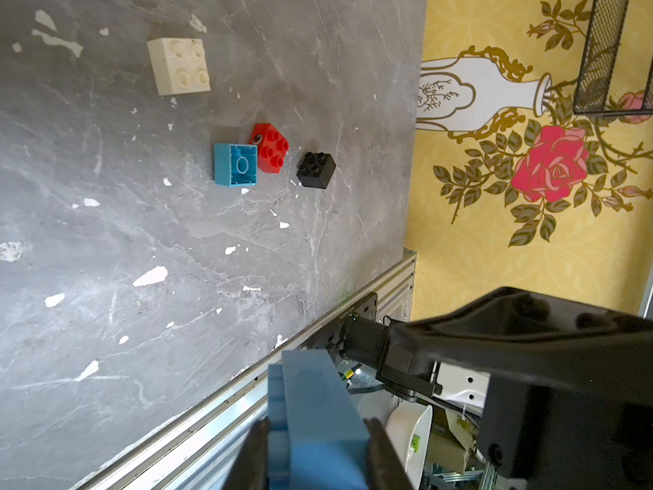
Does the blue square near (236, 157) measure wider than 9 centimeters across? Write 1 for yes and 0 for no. 0
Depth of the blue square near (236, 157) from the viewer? 28.6 centimeters.
